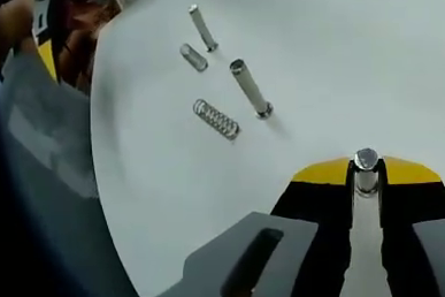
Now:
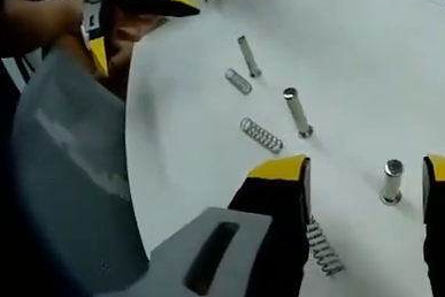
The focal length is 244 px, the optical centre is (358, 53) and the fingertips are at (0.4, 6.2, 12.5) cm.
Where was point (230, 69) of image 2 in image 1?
[186, 45]
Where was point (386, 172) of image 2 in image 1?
[359, 166]
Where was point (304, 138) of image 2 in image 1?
[263, 119]
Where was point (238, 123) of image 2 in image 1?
[192, 106]
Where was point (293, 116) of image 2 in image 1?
[246, 93]
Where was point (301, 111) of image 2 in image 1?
[255, 86]
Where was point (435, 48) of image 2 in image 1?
[412, 7]
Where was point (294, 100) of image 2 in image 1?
[244, 74]
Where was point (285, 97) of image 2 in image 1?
[233, 71]
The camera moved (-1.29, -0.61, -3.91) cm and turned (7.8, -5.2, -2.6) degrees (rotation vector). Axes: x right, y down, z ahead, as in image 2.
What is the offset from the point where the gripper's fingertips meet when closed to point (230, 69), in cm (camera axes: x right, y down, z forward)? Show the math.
In image 1: (186, 45)
Lens distortion: too large to triangulate
Estimated depth: about 30.5 cm
Right of the camera: about -17.7 cm
Down from the camera: about 2.2 cm
Offset = (right, down, depth) - fingertips = (-17.7, 2.2, 30.5) - (0.4, 6.2, 12.5) = (-18.1, -4.0, 18.0) cm
Between the fingers? no
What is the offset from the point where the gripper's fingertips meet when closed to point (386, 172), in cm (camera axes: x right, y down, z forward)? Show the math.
In image 1: (359, 166)
Lens distortion: too large to triangulate
Estimated depth: about 13.9 cm
Right of the camera: about 1.8 cm
Down from the camera: about 7.4 cm
Offset = (right, down, depth) - fingertips = (1.8, 7.4, 13.9) - (0.4, 6.2, 12.5) = (1.4, 1.2, 1.4) cm
Between the fingers? maybe
